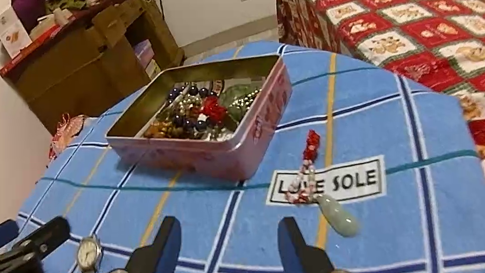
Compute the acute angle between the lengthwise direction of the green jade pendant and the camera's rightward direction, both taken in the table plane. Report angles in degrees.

63°.

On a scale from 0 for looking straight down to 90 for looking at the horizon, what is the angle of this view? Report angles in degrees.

54°.

